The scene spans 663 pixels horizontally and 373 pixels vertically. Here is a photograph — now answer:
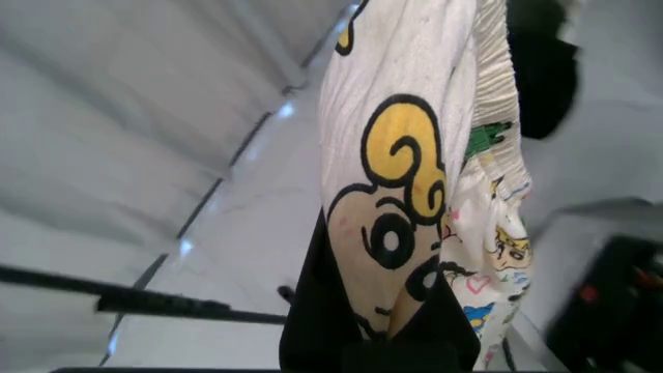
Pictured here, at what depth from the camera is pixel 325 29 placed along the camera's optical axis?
158.2 cm

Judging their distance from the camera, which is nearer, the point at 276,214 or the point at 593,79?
the point at 593,79

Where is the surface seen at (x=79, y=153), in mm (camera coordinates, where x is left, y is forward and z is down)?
(832, 1101, -114)

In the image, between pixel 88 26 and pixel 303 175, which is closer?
pixel 88 26

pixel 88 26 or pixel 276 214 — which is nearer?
pixel 88 26

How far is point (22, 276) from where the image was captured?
1.366 ft

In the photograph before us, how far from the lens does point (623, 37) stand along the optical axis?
1041 millimetres

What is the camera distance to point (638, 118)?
3.080 feet

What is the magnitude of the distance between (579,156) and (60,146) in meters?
1.581

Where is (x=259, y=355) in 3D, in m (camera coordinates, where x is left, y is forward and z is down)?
(0.239, 1.134, 0.569)

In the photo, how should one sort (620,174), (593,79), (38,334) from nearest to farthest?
1. (620,174)
2. (593,79)
3. (38,334)

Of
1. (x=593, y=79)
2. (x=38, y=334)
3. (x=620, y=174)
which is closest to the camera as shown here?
(x=620, y=174)

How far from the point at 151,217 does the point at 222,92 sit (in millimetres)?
596

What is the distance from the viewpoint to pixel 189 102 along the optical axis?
1313 mm

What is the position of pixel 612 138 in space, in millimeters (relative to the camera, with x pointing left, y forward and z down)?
(-805, 946, -142)

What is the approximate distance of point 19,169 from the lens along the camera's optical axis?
1.000 m

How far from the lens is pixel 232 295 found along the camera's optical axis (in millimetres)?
1275

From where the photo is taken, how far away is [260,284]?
1245 millimetres

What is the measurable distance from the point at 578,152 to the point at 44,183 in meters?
1.650

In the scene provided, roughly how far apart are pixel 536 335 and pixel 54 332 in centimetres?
161.8

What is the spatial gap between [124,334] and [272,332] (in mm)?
748

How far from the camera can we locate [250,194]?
4.711ft

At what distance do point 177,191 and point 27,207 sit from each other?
0.494 metres
